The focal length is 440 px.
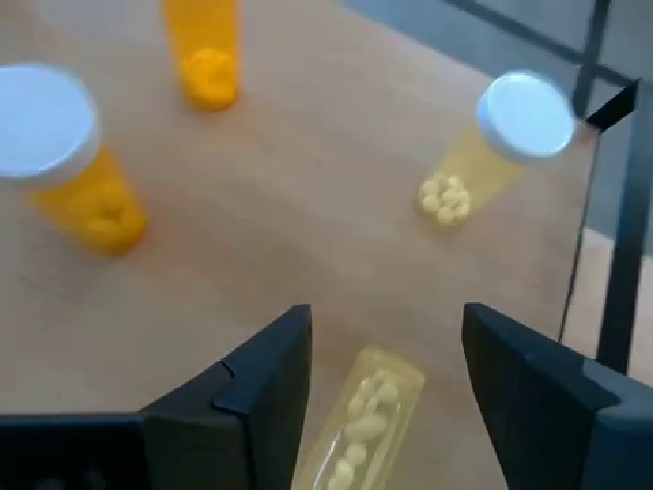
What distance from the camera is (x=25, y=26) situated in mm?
171

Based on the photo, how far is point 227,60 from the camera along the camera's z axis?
15.4 cm

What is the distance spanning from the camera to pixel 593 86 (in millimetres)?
1577

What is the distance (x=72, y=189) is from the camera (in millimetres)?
106

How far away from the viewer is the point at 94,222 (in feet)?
0.43

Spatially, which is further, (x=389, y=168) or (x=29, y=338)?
(x=389, y=168)

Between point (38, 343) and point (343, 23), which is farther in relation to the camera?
point (343, 23)

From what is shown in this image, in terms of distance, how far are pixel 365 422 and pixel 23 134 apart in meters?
0.12

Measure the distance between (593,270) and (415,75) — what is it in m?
0.25

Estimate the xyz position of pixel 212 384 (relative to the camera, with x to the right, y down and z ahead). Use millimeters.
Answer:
(-17, 21, 66)

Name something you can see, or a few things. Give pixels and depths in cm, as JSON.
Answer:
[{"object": "black post", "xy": [630, 232], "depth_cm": 14.4}, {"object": "pale yellow bottle", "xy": [365, 415], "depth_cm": 14.4}]

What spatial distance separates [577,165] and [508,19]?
1739 millimetres

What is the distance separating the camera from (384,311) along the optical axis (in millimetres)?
158

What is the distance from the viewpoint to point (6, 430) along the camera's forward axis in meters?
0.04

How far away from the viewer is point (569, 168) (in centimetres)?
19.0

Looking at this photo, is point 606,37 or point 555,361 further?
point 606,37

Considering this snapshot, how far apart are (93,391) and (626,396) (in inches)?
5.45

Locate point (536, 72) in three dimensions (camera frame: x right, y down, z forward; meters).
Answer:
(0.768, -0.629, 1.558)
